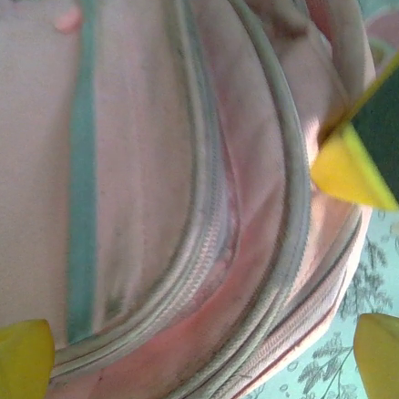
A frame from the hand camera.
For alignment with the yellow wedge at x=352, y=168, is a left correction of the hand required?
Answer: no
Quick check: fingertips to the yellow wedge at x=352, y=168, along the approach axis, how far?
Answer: 0.045 meters
